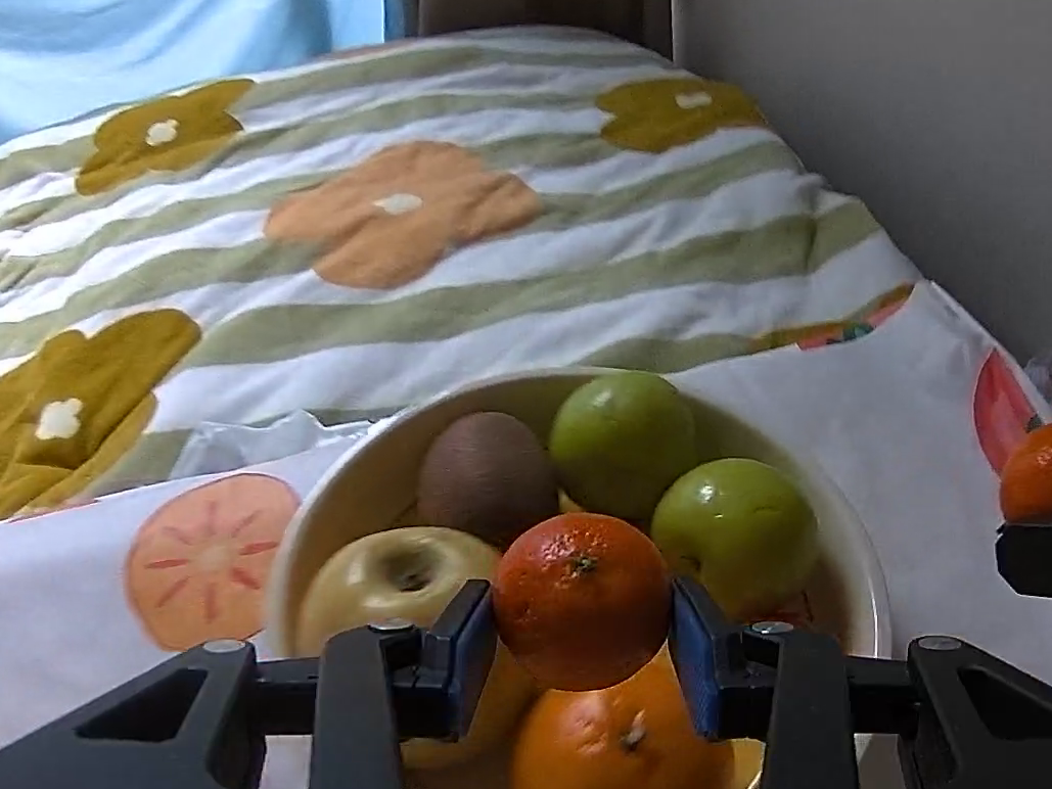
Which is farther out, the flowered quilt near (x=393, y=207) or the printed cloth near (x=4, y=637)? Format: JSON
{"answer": "flowered quilt"}
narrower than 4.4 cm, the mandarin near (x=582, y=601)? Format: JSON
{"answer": true}
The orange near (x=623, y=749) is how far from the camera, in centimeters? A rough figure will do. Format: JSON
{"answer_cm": 18}
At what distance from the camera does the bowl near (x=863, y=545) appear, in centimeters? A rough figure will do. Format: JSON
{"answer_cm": 25}
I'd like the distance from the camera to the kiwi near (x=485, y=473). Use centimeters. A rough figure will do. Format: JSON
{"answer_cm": 26}
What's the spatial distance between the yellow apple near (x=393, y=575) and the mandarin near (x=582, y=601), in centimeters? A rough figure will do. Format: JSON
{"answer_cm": 9}
